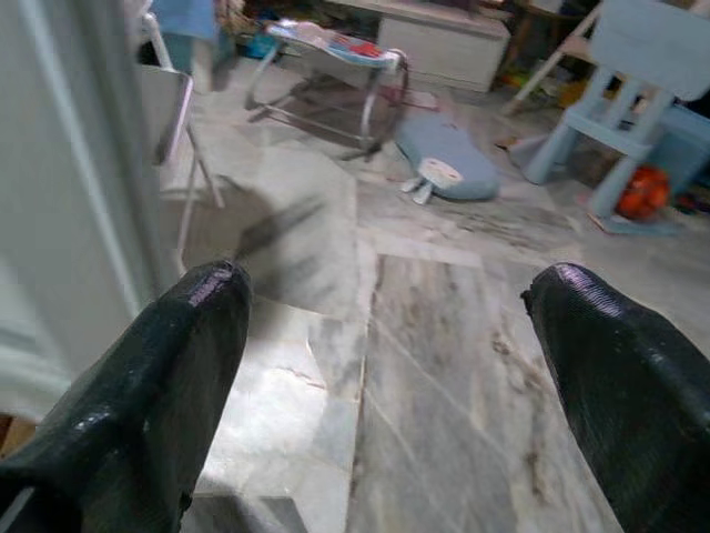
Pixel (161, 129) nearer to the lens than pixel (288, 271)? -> yes
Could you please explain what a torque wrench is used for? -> A torque wrench is used to tighten bolts or nuts to a specific torque.
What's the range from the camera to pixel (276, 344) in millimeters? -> 990 mm
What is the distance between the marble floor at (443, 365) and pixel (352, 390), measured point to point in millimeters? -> 229 mm
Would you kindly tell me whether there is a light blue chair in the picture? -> Yes, there is.
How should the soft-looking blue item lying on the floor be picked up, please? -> Gently, by gripping its padded edge.
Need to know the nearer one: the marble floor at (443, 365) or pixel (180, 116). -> pixel (180, 116)
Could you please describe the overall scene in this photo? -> The photo shows a cluttered indoor room seen from low down, with two dark gripper fingers reaching in from the bottom corners. The floor is made of veined grey and white stone. Various furniture and household items are spread around the far side of the room.
